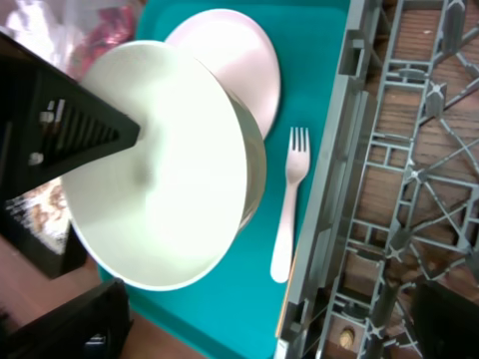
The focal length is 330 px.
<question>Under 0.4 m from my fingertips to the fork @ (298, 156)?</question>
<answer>yes</answer>
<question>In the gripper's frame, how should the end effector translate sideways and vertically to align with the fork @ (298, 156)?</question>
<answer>2.6 cm right, then 4.2 cm down</answer>
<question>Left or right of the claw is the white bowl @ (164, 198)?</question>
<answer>left</answer>
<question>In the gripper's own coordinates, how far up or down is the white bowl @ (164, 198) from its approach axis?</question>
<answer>2.8 cm down</answer>
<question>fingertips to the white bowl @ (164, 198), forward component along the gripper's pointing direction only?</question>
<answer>11.3 cm</answer>
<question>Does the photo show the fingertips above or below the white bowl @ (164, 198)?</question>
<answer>below</answer>
